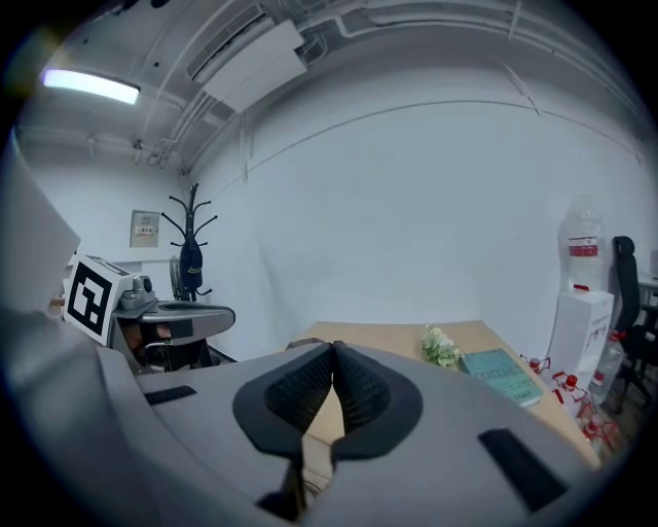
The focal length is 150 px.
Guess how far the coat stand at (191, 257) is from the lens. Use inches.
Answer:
31
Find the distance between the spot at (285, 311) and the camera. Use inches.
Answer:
52
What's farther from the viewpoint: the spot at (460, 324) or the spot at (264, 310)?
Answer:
spot at (264, 310)
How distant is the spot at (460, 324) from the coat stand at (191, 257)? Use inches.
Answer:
66
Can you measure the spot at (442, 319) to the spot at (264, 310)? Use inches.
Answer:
58
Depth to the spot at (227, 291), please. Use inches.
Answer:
68
